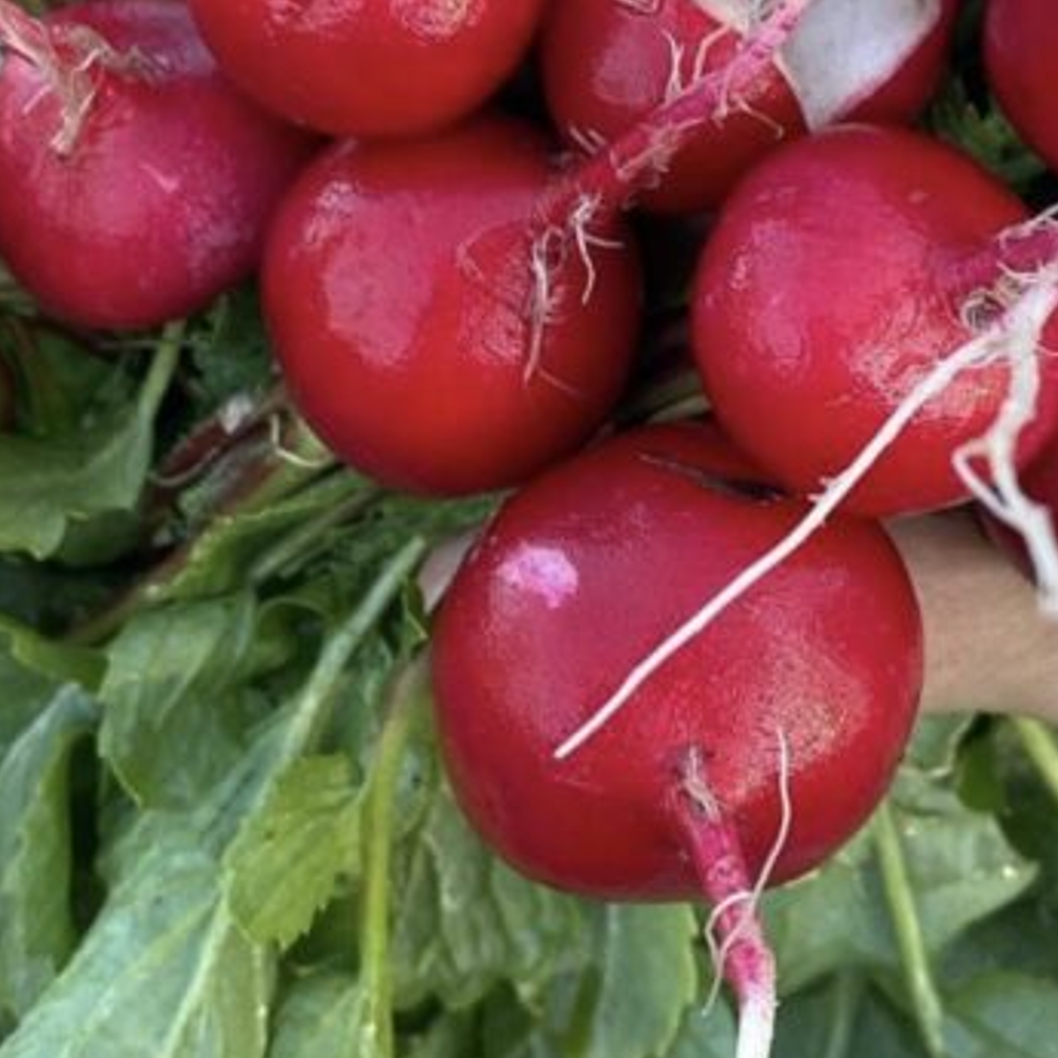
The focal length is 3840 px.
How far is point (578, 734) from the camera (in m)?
0.286
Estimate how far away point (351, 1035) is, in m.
0.320
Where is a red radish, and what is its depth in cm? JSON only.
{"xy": [694, 725], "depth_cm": 28.6}
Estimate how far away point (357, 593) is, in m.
0.338
